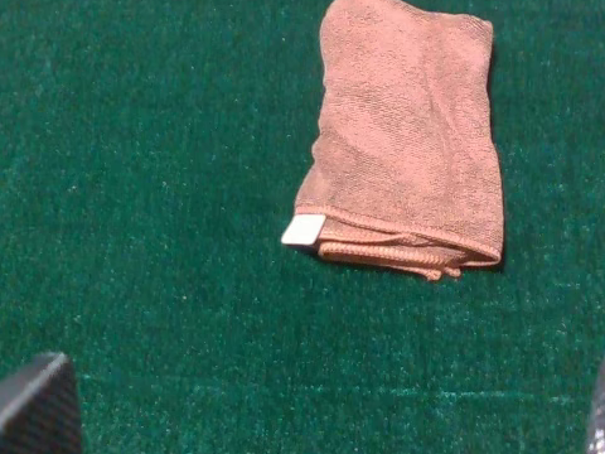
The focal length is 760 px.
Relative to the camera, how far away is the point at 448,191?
43.2cm

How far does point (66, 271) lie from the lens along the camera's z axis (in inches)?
16.67

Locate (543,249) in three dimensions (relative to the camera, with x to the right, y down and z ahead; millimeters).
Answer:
(134, 12, 426)

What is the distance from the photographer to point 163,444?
0.374 meters

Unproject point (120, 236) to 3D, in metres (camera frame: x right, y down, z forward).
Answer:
(-0.103, 0.005, 0.434)

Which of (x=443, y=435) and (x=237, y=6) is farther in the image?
(x=237, y=6)

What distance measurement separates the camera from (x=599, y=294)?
41.2cm

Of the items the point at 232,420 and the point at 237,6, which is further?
the point at 237,6

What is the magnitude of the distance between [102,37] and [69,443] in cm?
44.5

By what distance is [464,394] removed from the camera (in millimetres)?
384

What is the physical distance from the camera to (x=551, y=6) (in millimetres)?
519

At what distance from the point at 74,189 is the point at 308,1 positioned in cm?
20.4

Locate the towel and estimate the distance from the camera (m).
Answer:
(411, 131), 0.449 m

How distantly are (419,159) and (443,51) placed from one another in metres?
0.081

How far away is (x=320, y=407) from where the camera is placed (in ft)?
1.252

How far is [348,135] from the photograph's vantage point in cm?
44.9

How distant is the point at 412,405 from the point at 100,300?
174mm
